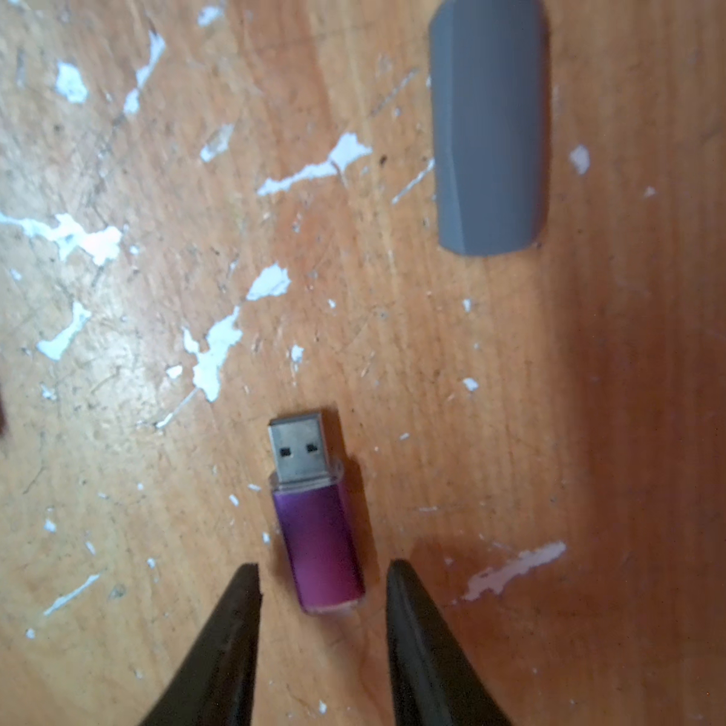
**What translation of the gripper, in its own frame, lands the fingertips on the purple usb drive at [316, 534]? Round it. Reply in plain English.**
From the current fingertip position, the purple usb drive at [316, 534] is reached by moving 0 centimetres to the left, 1 centimetre up and 1 centimetre forward.

